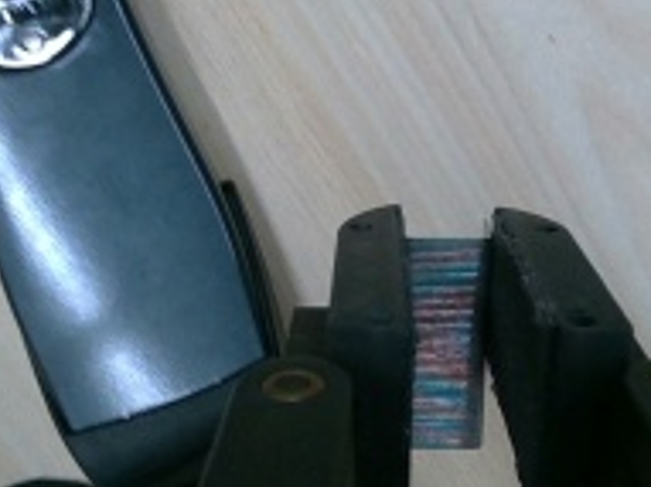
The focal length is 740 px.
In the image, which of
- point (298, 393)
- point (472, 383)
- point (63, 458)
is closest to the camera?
point (298, 393)

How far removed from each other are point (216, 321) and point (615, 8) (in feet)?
0.379

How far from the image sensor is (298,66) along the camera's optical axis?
0.169 meters

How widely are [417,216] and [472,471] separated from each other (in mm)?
61

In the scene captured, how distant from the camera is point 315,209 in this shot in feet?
0.557

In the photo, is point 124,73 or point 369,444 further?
point 124,73

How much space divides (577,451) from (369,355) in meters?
0.024

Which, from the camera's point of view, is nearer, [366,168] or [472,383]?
[472,383]

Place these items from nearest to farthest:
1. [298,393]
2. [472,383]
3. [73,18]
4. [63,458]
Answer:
[298,393] → [472,383] → [73,18] → [63,458]

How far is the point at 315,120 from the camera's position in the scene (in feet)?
0.554

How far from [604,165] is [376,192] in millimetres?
54

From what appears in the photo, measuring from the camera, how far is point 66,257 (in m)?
0.152

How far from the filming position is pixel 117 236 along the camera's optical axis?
152 millimetres

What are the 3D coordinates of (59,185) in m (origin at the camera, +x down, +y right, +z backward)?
(-0.012, -0.053, -0.152)

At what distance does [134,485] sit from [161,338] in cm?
3.1

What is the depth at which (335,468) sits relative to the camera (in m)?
0.061

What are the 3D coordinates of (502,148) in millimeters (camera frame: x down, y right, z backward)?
(-22, 41, -169)

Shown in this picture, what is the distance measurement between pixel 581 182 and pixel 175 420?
0.104 m

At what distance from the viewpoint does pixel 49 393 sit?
0.502ft

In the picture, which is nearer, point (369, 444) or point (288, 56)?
point (369, 444)

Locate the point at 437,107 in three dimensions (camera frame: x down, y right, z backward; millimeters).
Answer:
(-31, 26, -169)

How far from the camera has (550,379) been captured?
0.245ft

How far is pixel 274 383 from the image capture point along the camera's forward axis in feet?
0.242
